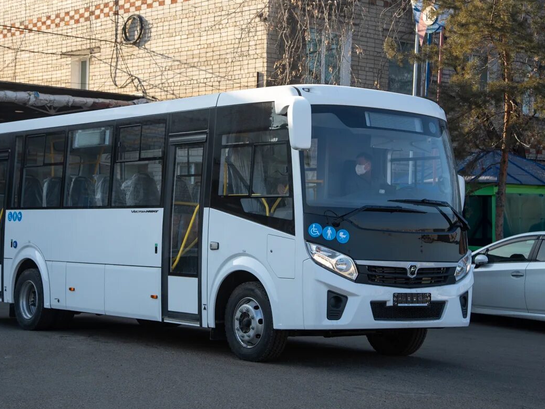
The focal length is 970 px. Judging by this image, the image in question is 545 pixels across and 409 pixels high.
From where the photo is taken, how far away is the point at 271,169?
9745 millimetres

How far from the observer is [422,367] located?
1002 cm

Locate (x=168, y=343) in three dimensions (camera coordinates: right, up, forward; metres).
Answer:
(-1.26, -1.70, 11.80)

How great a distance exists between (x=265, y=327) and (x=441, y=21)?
9.80 meters

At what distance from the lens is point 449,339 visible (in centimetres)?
1309

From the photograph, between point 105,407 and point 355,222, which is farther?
point 355,222

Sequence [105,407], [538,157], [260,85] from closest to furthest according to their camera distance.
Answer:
[105,407] < [260,85] < [538,157]

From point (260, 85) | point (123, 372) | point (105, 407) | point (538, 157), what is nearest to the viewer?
point (105, 407)

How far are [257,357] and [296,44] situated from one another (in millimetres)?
11211

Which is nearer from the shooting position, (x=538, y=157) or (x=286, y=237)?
(x=286, y=237)

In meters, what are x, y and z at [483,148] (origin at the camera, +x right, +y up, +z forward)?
(3.87, 1.03, 17.86)

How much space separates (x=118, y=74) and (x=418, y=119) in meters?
15.2

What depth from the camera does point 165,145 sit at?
36.7 ft

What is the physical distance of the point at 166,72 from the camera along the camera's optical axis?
75.9 ft

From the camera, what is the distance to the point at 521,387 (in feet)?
29.1

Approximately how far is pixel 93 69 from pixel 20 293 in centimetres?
1253

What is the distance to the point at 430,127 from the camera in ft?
34.3

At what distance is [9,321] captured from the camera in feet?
48.3

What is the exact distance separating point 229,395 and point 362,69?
14.9 meters

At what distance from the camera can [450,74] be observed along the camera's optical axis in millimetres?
22700

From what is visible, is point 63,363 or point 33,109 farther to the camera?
point 33,109

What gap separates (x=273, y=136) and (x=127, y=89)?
1495 centimetres

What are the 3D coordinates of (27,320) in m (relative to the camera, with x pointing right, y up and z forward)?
(-3.41, -1.62, 13.38)
